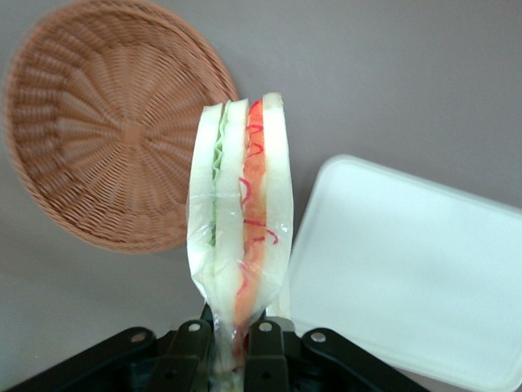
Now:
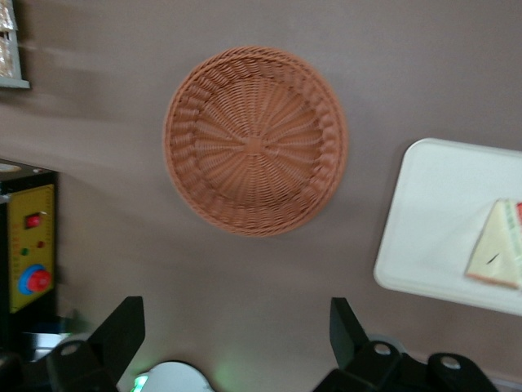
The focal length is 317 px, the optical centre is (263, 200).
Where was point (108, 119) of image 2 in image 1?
out of view
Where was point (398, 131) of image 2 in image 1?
[314, 144]
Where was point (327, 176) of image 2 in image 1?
hidden
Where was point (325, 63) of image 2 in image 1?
[234, 43]
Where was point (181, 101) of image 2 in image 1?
[32, 59]
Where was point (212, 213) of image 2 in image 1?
[67, 214]
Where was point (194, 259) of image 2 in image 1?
[51, 268]
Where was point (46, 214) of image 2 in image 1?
out of view
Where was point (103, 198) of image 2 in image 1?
out of view
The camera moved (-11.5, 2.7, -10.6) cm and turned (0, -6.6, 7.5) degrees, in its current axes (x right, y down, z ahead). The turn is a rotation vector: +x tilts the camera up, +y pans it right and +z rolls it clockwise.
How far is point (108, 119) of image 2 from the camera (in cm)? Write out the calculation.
Same point in image 1: out of view, so can't triangulate
Depth ≈ 57.6 cm
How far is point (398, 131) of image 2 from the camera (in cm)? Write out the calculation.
Same point in image 1: (314, 144)
Lens distortion: small
Without the rotation = (314, 144) rotated by (0, 6.6, -7.5) degrees = (344, 134)
Parallax in x = 344 - 398 = -54 px
Pixels from centre = 344 - 263 = 81 px
Depth = (focal length · move right - pixels from centre · move ahead) / parallax = (317 · (-11.5) - 81 · (-10.6)) / (-54) = (-3645.5 - (-858.6)) / (-54) = -2786.9 / (-54) = 51.6 cm
